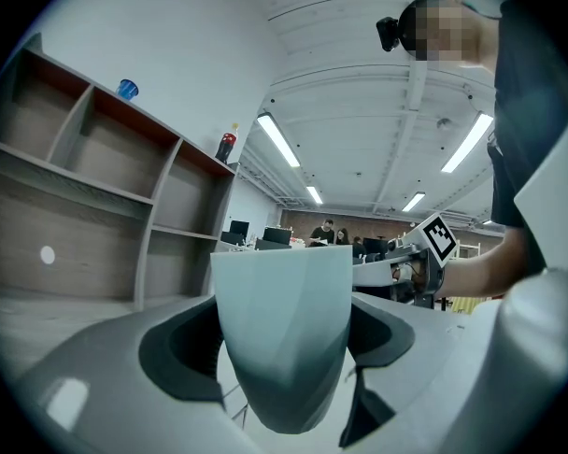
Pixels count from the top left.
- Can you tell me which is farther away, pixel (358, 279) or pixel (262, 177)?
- pixel (262, 177)
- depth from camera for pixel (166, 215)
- 0.43m
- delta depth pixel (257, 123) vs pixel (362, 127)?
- 0.26m
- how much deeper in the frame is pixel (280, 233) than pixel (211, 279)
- 2.25m
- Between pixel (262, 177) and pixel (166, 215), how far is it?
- 3.78m
